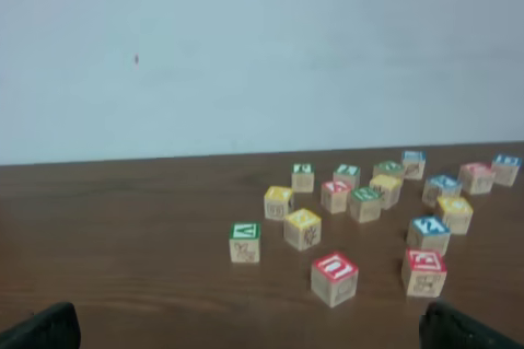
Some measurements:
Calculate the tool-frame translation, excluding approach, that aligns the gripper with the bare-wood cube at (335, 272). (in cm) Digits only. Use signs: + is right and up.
7.7, -12.3
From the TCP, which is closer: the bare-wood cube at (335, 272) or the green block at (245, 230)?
bare-wood cube
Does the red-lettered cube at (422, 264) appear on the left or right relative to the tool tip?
right
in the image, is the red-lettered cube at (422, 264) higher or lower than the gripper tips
higher
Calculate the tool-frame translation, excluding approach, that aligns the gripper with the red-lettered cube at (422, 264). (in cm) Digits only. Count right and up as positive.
15.4, -11.7
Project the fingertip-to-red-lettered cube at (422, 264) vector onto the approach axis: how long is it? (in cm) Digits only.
18.2
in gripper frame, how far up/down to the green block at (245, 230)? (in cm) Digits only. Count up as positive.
-12.2
